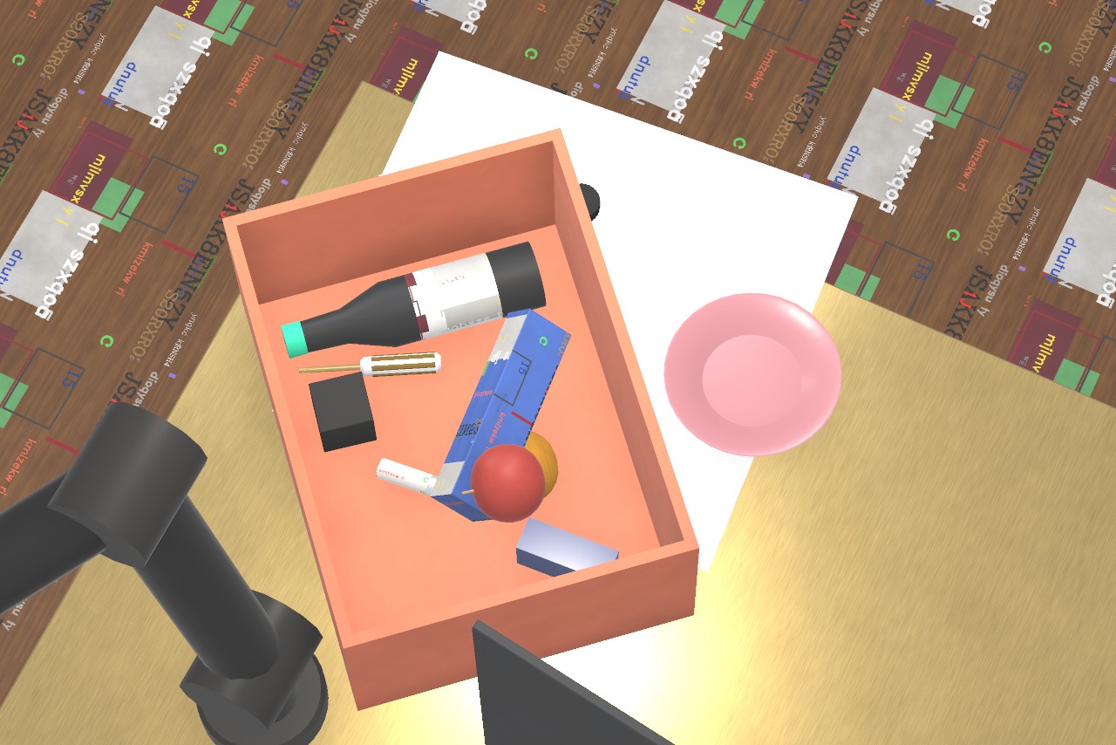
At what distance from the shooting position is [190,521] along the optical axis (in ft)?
8.119

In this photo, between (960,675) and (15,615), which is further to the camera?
(15,615)

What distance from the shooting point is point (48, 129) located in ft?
13.356

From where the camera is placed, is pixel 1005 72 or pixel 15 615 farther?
pixel 1005 72

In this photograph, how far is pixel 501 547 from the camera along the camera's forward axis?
2.871 m

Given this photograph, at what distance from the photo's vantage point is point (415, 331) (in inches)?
114.43

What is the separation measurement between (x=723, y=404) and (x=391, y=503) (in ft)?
1.003

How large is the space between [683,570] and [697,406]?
0.738ft

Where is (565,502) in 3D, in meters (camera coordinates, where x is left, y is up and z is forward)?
(-0.006, -0.113, 2.887)

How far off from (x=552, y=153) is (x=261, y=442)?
14.32 inches

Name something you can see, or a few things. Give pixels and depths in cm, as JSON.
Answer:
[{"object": "screwdriver", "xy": [388, 365], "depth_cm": 292.0}, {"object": "box", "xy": [502, 403], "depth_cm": 280.6}]

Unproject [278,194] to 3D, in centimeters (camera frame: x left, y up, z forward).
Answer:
(34.1, 21.7, 403.3)

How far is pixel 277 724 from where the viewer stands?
2779 mm

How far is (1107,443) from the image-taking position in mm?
2906

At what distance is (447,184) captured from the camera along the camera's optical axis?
9.368 ft

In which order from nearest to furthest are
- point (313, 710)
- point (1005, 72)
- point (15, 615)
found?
point (313, 710), point (15, 615), point (1005, 72)

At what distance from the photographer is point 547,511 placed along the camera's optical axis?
288.3 cm

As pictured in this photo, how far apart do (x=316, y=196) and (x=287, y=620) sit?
37.4cm
